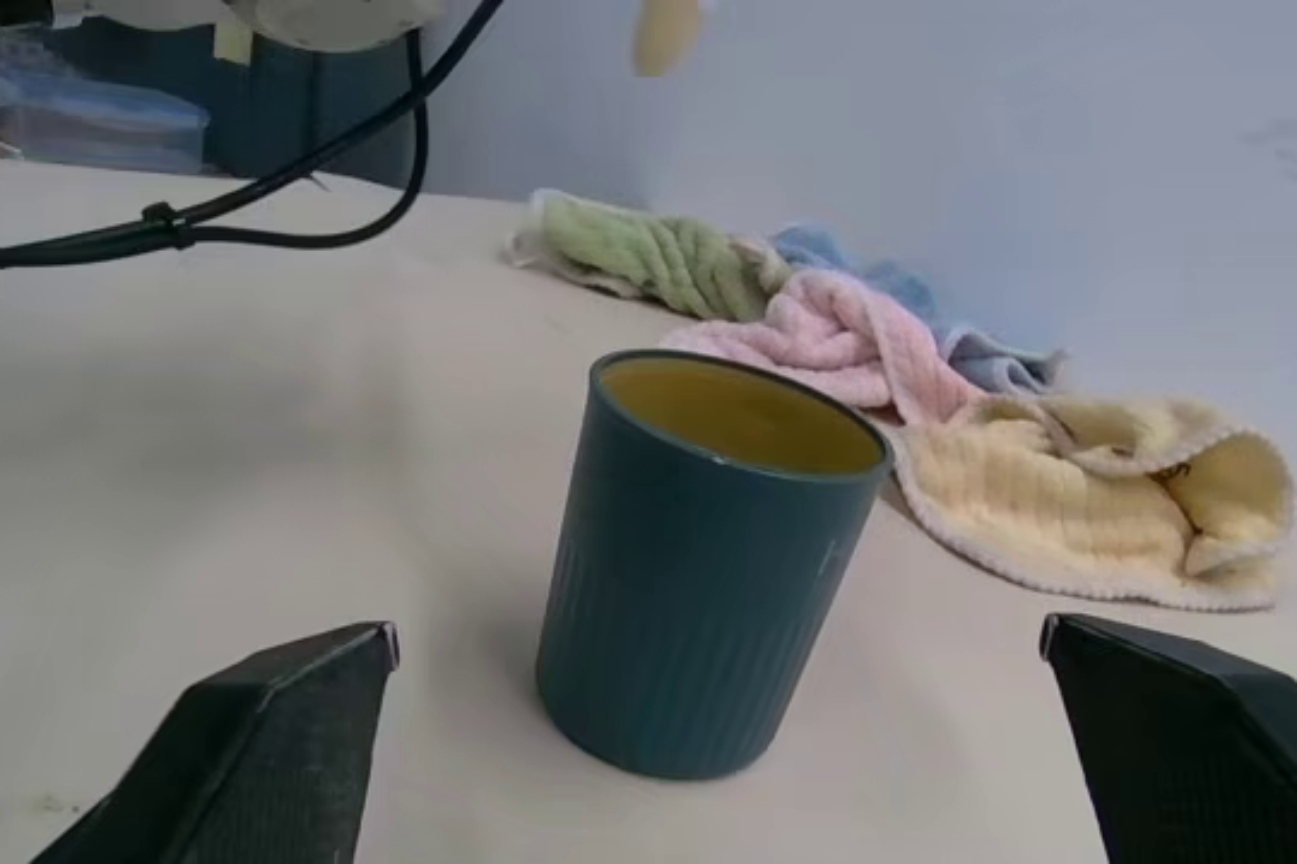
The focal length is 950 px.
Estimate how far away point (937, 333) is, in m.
0.707
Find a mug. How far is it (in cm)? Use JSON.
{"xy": [703, 561], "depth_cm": 22.8}
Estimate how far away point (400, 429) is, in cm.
40.3
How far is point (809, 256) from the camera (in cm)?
78.7
